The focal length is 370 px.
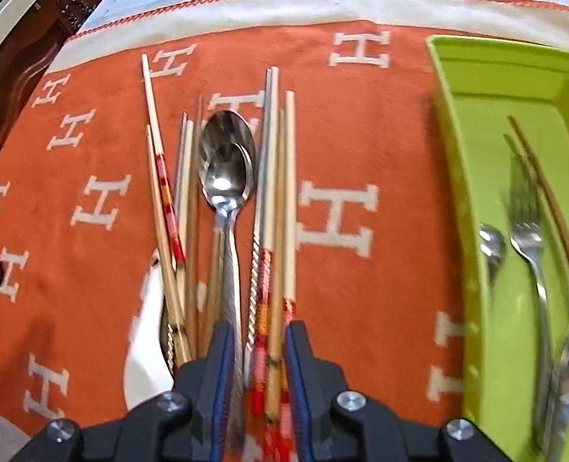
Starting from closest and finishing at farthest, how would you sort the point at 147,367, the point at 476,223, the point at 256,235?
the point at 476,223
the point at 147,367
the point at 256,235

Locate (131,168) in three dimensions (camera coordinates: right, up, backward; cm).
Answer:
(-11.6, 4.8, -25.8)

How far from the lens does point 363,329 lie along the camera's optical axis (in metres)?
0.181

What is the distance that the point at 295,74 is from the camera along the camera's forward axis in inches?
10.24

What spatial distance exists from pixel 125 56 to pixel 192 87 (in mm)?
125

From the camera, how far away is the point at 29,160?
0.985 feet

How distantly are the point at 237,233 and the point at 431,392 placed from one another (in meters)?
0.142

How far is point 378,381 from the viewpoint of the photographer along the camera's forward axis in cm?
16.8

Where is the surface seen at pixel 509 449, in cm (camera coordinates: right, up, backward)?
(11.9, -11.1, -13.5)

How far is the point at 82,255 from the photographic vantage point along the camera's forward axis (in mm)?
236

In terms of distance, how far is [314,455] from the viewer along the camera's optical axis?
0.224 ft

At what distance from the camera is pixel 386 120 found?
228 millimetres

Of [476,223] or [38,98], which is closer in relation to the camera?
[476,223]

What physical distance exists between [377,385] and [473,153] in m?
0.150

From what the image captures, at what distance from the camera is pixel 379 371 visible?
170 mm

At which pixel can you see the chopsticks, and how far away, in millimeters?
[282,210], 213 millimeters

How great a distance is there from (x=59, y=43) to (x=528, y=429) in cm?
78.8

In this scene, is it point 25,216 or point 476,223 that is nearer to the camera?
point 476,223
